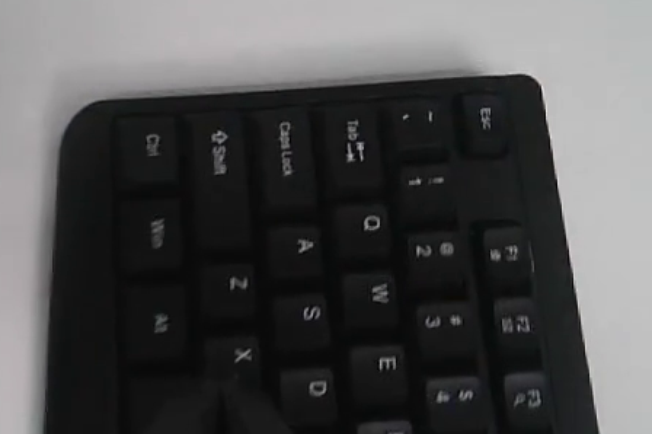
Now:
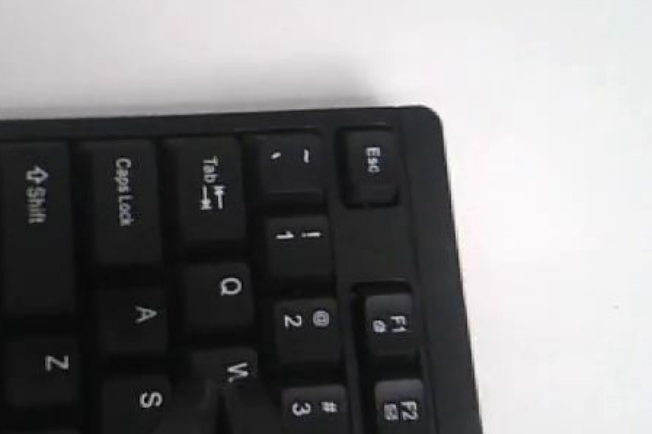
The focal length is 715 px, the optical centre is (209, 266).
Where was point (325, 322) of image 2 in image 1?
[450, 251]
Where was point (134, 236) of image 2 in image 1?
[295, 185]
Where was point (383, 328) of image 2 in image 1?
[498, 256]
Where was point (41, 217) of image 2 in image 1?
[223, 170]
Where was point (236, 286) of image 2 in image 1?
[376, 223]
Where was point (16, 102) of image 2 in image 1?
[189, 82]
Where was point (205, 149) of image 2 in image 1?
[348, 113]
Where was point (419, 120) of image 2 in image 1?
[521, 85]
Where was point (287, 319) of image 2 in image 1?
[418, 249]
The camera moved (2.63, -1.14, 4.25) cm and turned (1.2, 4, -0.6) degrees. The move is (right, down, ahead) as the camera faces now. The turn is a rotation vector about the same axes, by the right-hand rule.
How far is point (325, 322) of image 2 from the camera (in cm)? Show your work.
Same point in image 1: (450, 251)
Lens distortion: small
With the camera's turn undone = (450, 251) rotated by (-1.2, -4, 0.6) degrees = (396, 268)
Shift in x = 396 - 325 = 71 px
Pixels from centre = 396 - 209 = 187 px
Depth = (focal length * move right - pixels from centre * move ahead) / shift = (715 * 2.63 - 187 * 4.25) / 71 = (1880.45 - 794.75) / 71 = 1085.7 / 71 = 15.3 cm
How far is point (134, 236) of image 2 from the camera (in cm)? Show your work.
Same point in image 1: (295, 185)
Lens distortion: small
With the camera's turn undone = (295, 185) rotated by (-1.2, -4, 0.6) degrees = (245, 201)
Shift in x = 245 - 134 = 111 px
Pixels from centre = 245 - 209 = 36 px
Depth = (focal length * move right - pixels from centre * move ahead) / shift = (715 * 2.63 - 36 * 4.25) / 111 = (1880.45 - 153) / 111 = 1727.45 / 111 = 15.6 cm
